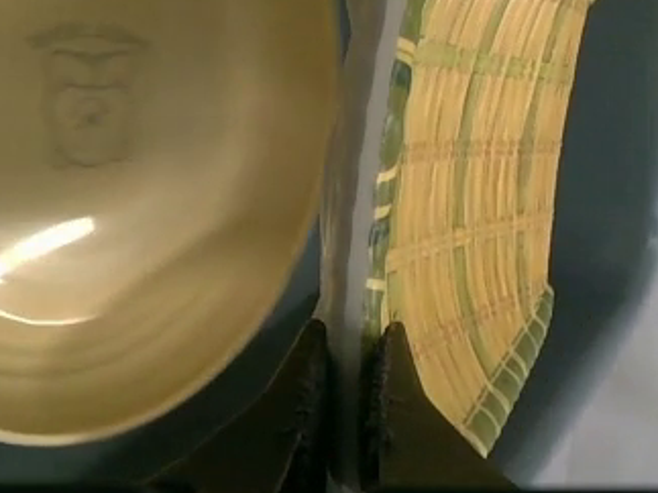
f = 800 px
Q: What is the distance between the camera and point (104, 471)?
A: 30.0 centimeters
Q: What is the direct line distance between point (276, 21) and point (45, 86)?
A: 9.3 centimeters
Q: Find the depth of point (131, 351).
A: 27.5 centimeters
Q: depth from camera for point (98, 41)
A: 24.6 centimeters
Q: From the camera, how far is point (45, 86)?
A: 23.5 centimeters
